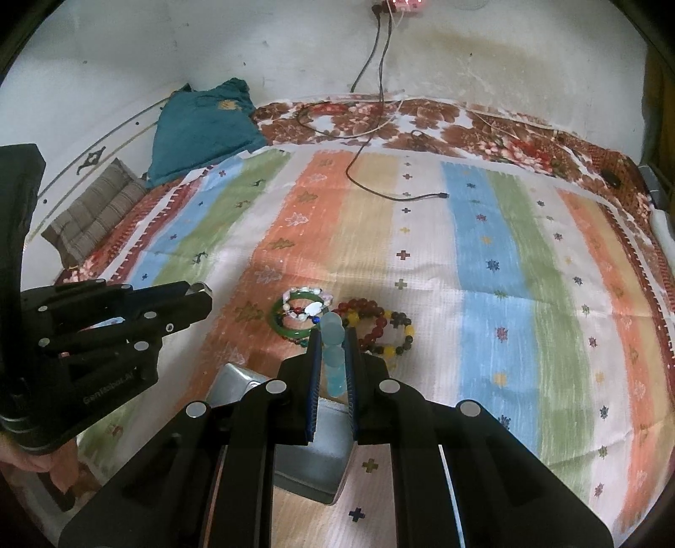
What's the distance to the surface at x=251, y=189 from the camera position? 21.4 in
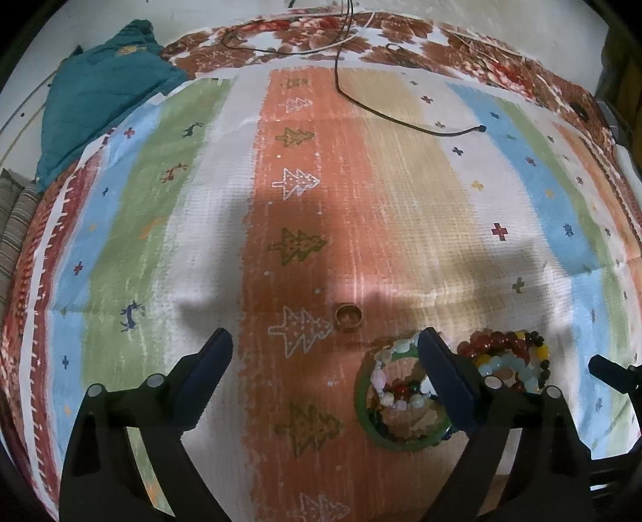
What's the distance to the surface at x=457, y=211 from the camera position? 8.1 in
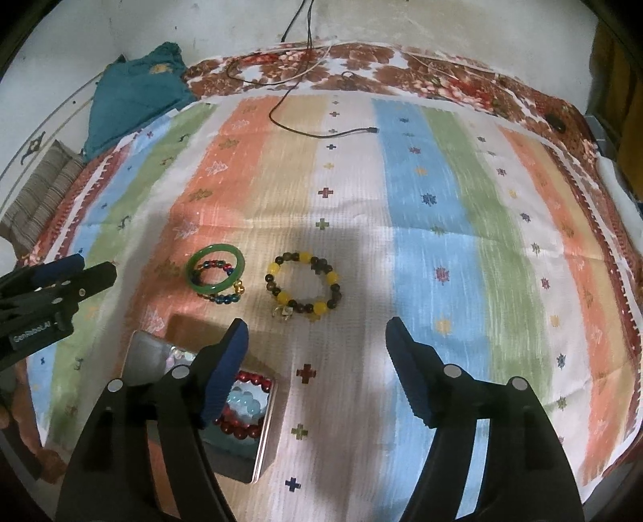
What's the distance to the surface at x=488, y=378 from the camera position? 7.8 in
